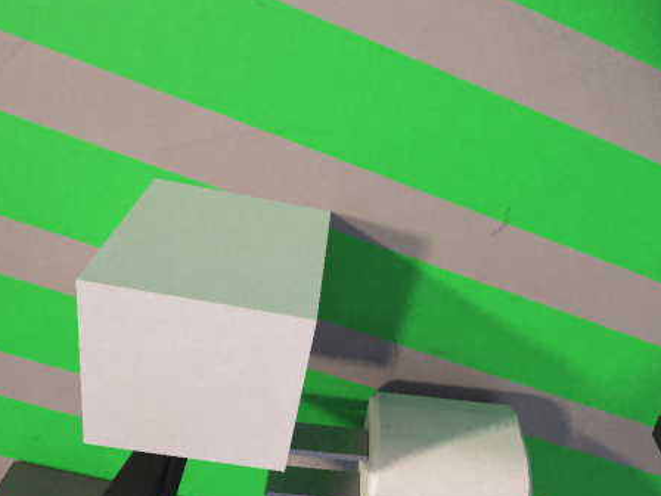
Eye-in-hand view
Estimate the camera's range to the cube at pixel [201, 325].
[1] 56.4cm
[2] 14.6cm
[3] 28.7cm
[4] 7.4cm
[4]
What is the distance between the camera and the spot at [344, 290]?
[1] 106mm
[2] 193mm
[1]
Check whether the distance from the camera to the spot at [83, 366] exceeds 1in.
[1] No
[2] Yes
[2]
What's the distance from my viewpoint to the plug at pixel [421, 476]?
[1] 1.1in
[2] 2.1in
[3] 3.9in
[3]
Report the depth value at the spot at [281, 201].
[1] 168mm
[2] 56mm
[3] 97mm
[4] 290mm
[3]
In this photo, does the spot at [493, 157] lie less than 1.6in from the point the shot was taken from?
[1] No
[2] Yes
[1]
